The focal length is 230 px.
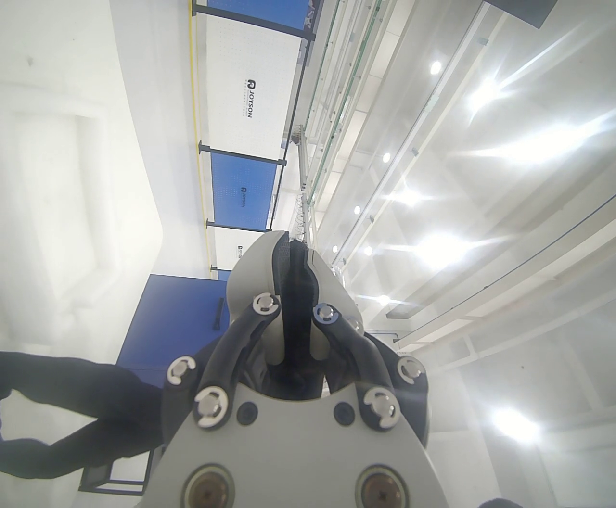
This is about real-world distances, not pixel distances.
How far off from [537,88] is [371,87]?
3.21 meters

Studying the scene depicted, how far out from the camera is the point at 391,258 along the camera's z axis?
5305mm

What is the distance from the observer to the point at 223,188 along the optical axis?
11.035 feet

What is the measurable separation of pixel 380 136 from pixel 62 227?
6.08m

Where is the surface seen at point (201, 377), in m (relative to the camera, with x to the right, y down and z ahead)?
(-0.032, 0.040, 0.073)

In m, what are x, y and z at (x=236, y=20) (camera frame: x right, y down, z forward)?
(-0.600, -2.216, 2.048)

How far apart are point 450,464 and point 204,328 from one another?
5.74 metres

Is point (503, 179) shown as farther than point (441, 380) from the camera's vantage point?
No

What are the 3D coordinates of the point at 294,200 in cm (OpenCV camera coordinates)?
(-14.9, -154.6, 675.1)

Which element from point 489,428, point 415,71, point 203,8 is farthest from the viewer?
point 415,71

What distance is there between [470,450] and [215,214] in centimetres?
604.4

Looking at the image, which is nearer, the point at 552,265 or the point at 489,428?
the point at 552,265

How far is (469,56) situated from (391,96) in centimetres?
183.5

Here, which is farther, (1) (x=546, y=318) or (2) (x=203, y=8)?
(1) (x=546, y=318)

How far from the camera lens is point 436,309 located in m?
4.83

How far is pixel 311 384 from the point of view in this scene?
0.11m

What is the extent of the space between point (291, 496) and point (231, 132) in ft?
10.78

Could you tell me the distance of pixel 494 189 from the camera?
3.58 meters

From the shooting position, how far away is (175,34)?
1719 millimetres

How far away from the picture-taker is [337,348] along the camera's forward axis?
84 mm

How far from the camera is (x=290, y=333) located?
113mm

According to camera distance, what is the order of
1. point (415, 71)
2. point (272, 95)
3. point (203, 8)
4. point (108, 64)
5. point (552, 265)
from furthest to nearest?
point (415, 71)
point (552, 265)
point (272, 95)
point (203, 8)
point (108, 64)

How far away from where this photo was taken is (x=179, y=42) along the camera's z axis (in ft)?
5.99
